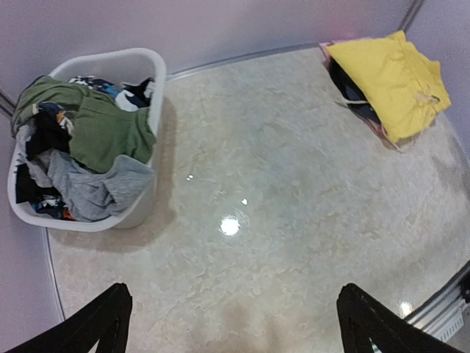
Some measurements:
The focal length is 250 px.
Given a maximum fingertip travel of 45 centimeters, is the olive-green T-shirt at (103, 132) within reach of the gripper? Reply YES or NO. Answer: YES
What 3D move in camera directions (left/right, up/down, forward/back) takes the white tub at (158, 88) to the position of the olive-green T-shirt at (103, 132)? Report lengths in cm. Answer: left 8.1, then down 7.4, then back 2.5
